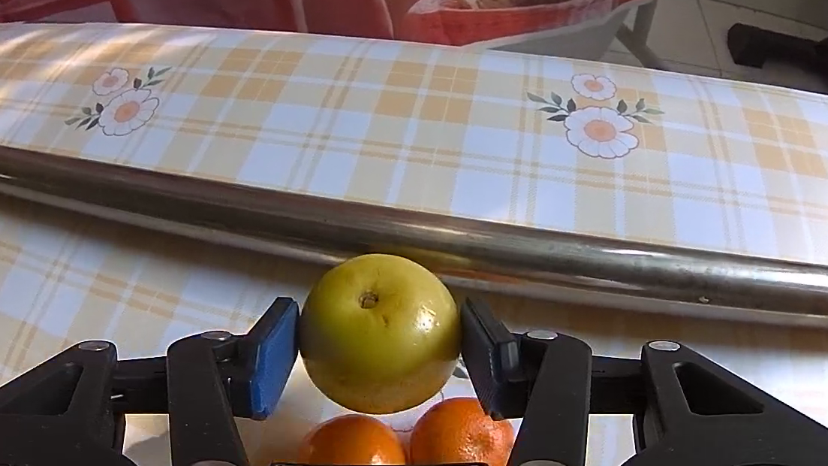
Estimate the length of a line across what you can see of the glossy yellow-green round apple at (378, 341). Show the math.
Real size ≈ 4.0 cm
Edges: (371, 413), (388, 255)
Size in pixels = √((388 − 371)² + (413 − 255)²) = 159 px
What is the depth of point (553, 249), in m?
0.200
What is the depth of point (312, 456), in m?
0.159
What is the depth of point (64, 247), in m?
0.252
